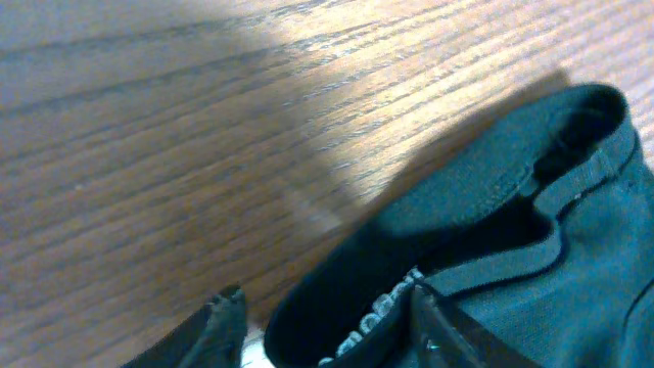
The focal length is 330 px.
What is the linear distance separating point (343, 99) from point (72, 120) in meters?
0.08

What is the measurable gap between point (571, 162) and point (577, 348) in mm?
75

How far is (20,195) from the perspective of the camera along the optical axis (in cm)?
8.7

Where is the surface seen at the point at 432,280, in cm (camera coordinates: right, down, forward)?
(3.4, 3.1, 10.8)

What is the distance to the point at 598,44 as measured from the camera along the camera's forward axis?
0.14 metres

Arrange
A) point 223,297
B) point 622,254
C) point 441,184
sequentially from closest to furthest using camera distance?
point 223,297 < point 441,184 < point 622,254

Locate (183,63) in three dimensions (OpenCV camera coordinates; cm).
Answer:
(-4.3, -3.5, 9.7)

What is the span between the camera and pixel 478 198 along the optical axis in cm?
11.5

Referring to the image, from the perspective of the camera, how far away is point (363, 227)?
0.11 m

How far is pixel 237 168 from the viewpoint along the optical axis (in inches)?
4.01

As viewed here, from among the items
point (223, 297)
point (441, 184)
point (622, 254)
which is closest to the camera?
point (223, 297)

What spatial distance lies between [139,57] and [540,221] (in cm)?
14.2

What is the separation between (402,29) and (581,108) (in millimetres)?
75

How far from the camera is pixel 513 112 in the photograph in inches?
4.77

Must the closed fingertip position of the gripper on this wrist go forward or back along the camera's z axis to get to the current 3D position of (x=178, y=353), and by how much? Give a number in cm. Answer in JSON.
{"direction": "back", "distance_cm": 3.7}

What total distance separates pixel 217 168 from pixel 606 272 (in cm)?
15.4

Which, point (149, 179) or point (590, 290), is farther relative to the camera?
point (590, 290)

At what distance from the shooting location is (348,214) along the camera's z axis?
0.368ft

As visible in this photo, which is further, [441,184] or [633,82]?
[633,82]

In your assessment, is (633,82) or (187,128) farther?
(633,82)

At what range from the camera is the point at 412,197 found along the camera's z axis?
0.368 feet

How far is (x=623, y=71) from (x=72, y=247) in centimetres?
22.1

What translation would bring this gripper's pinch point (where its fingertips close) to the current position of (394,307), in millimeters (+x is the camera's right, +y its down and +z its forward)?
(21, 4, 6)

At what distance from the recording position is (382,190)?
0.12 m

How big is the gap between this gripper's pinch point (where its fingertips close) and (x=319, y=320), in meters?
0.01

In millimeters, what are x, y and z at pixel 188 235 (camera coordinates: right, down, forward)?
(-42, 15, 98)

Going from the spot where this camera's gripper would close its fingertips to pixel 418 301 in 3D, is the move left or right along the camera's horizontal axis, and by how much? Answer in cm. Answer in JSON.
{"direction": "right", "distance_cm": 2.5}
